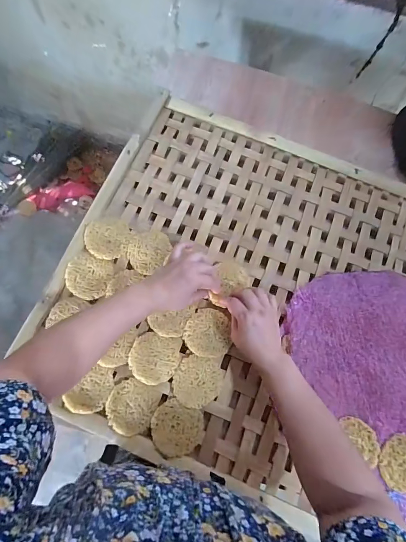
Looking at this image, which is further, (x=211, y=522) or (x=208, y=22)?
(x=208, y=22)

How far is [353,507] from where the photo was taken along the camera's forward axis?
1.069ft

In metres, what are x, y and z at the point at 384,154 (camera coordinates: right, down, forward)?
(0.379, -0.243, 0.646)

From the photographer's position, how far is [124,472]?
1.044 ft

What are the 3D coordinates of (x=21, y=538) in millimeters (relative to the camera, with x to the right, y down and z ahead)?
(-111, 164, 189)

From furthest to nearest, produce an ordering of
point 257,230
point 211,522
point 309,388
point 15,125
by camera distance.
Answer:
point 15,125 > point 257,230 > point 309,388 > point 211,522

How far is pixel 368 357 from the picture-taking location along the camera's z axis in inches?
19.97

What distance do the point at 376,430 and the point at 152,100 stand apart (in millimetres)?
711

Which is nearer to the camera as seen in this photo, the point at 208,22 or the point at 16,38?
the point at 208,22

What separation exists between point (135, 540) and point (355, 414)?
1.266 feet

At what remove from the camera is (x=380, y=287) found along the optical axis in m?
0.542

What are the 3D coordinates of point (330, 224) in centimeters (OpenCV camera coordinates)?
(23.9, -8.7, 58.0)

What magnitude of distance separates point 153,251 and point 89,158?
1121mm

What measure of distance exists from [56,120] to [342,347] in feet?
4.963

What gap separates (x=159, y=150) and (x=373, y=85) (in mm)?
697

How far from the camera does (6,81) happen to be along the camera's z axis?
4.465 feet

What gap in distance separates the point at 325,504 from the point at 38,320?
0.473 m

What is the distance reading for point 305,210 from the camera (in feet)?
1.921

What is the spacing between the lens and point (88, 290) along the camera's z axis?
518 millimetres

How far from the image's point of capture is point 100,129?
1395mm

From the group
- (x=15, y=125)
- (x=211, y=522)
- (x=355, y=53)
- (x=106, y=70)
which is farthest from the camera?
(x=15, y=125)

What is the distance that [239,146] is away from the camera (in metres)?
0.608

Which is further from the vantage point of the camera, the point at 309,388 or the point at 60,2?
the point at 60,2
